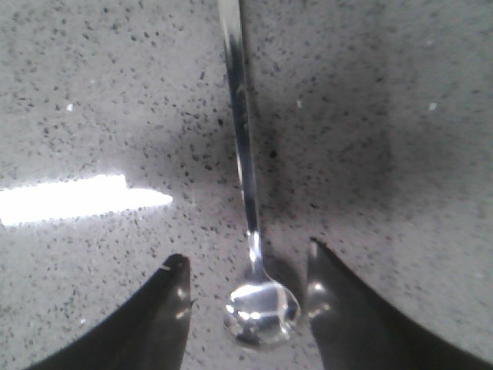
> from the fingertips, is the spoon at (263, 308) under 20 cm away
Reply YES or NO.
YES
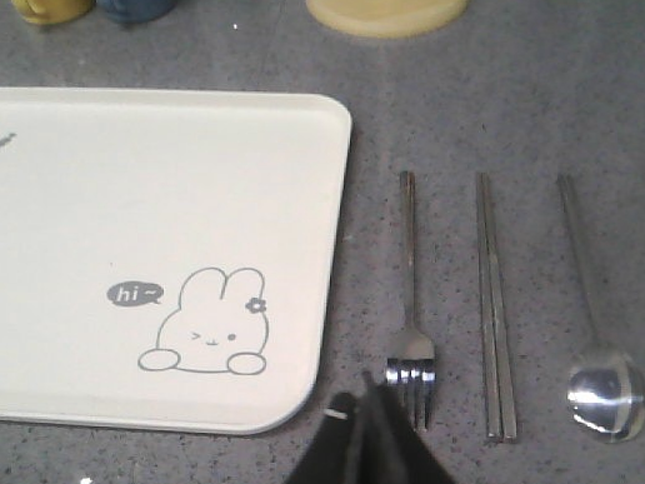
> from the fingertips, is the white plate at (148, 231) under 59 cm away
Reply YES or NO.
YES
